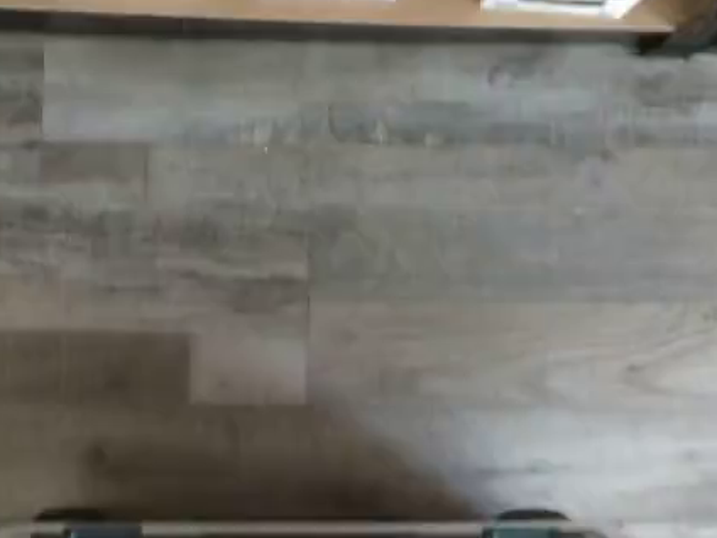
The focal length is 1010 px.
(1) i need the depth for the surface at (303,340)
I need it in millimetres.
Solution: Around 921 mm
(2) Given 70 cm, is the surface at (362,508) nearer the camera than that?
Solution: No
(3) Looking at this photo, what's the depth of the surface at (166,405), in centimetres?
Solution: Around 91.0 cm
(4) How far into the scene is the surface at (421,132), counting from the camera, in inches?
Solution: Around 37.1 in
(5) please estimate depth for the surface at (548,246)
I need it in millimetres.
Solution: Around 943 mm
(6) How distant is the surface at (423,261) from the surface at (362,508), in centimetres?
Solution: Around 22.8 cm
